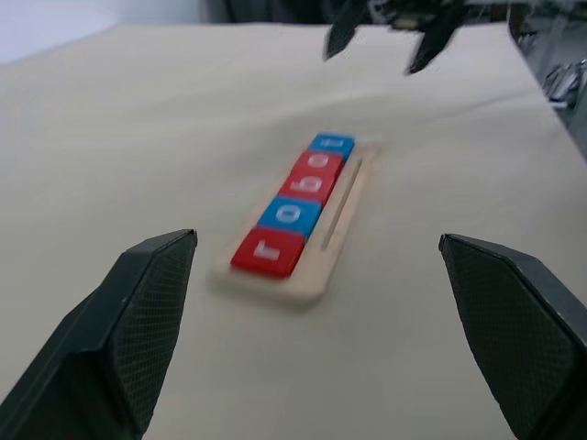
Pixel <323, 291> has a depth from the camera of 194 mm.
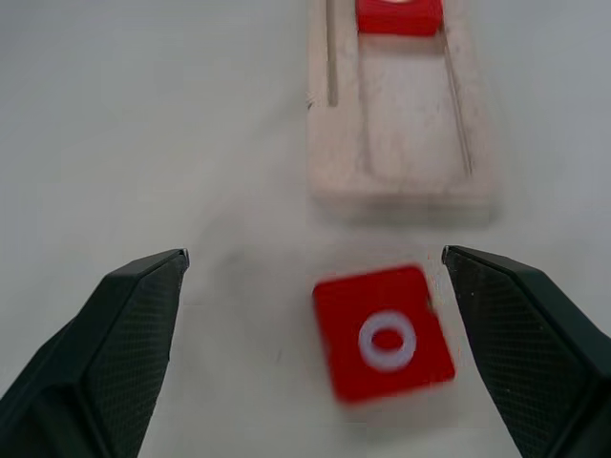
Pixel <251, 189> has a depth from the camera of 138 mm.
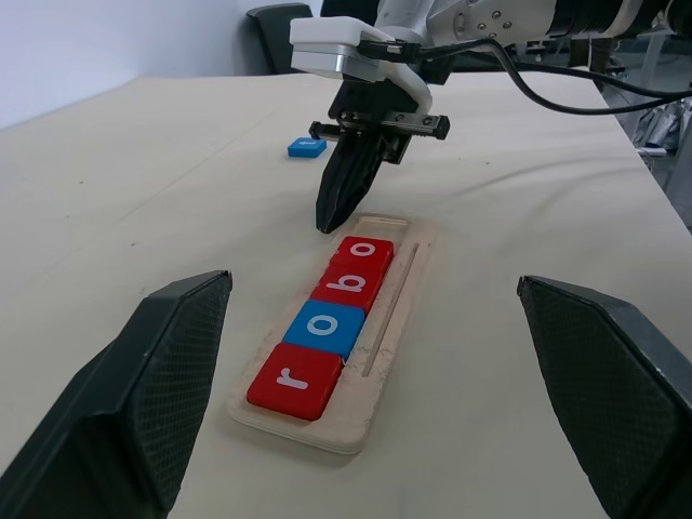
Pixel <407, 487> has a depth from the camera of 156 mm.
